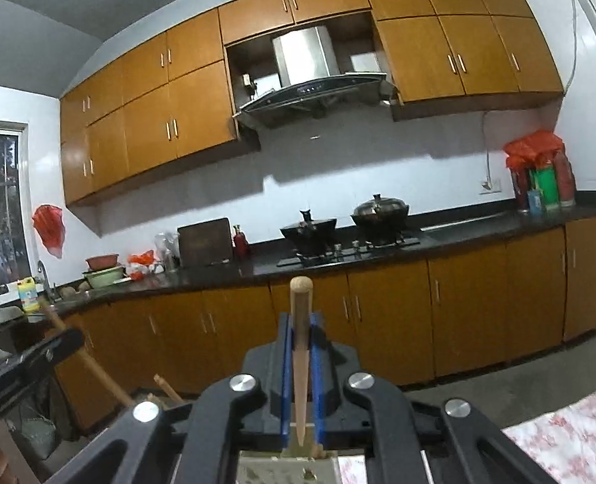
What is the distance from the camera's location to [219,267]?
75.31 inches

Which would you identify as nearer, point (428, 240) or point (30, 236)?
point (428, 240)

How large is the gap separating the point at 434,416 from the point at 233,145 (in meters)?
1.83

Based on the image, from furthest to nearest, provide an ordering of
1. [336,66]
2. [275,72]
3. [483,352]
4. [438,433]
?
[275,72] > [336,66] > [483,352] > [438,433]

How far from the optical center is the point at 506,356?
1.28 meters

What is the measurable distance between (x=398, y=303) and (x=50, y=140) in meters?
2.76

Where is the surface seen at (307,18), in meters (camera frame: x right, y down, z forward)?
(0.055, -1.279, 1.456)

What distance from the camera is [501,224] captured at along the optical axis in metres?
1.38

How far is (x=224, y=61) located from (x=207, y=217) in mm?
1057

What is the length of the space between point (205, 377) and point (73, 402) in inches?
32.60

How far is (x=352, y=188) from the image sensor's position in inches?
74.31

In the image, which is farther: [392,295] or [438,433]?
[392,295]

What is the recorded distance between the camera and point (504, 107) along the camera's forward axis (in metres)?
1.55

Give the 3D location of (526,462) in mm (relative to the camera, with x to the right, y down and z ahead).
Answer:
(52, 50, 43)

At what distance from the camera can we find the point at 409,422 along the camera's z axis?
2.47 inches

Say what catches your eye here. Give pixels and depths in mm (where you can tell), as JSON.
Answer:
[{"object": "dark countertop", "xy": [470, 231]}, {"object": "stove", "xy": [347, 244], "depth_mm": 1624}, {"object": "steel range hood", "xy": [310, 82], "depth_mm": 1420}]

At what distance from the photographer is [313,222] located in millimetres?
1565

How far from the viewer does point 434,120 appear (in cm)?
173.1
